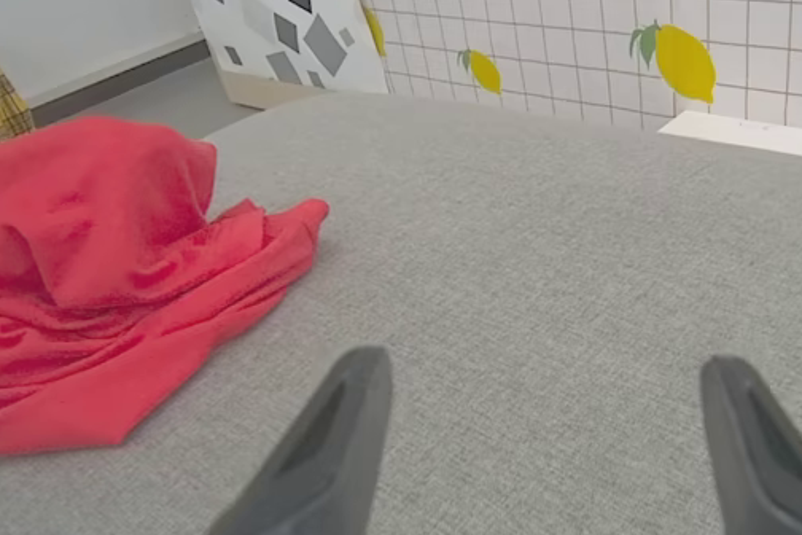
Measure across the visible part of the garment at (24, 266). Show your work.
Real span ≈ 11.8 cm
Endpoints: (5, 141), (52, 450)
Span in the image = √((52 − 5)² + (450 − 141)²) = 313 px
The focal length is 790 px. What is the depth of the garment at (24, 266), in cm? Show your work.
Distance from the camera = focal length × real span / span in the image = 790 × 11.8 / 313 = 29.8 cm
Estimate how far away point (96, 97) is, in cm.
192.4
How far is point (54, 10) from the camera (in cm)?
182.0
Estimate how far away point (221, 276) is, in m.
0.313
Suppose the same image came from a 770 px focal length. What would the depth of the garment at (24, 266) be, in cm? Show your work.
Distance from the camera = focal length × real span / span in the image = 770 × 11.8 / 313 = 29.0 cm
